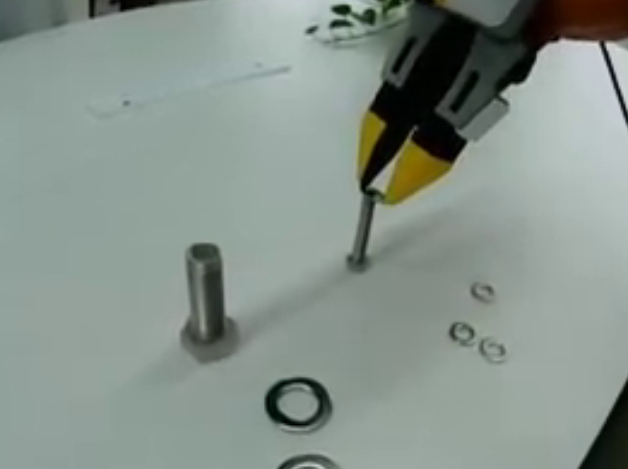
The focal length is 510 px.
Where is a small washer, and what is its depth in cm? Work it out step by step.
Location: (285, 388)
Edge pixels: (265, 405), (330, 405)
Size in pixels = 330 - 265 = 65 px
Real size ≈ 3.5 cm
Depth = focal length * real size / size in pixels = 510 * 3.5 / 65 = 27.5 cm
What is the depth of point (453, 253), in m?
0.390
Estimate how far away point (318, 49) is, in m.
0.799
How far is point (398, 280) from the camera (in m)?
0.360
